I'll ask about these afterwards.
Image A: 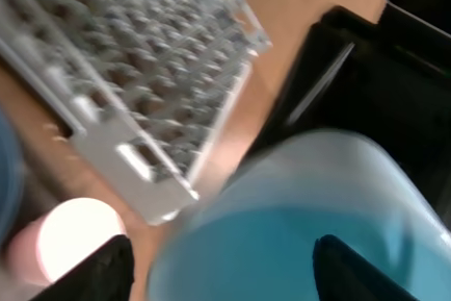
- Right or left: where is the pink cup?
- Left.
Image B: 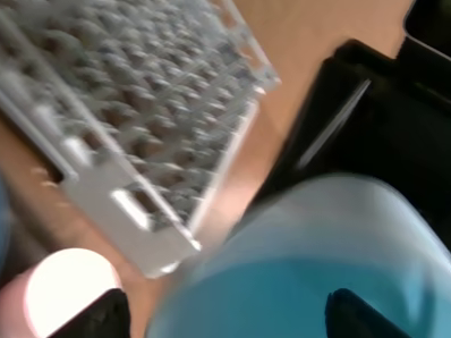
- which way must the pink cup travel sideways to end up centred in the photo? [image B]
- Right.
